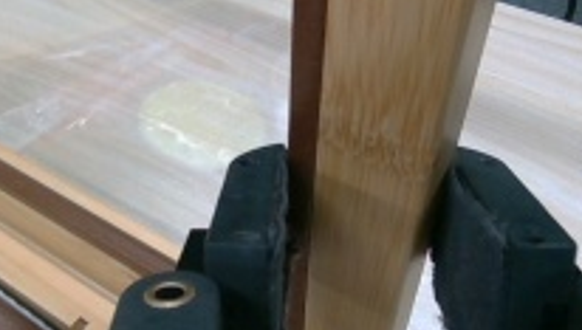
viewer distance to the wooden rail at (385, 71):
3.0 in
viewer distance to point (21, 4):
14.9 in
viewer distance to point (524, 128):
11.4 in
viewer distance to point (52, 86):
13.1 in
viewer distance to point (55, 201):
6.9 in
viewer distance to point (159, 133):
12.0 in
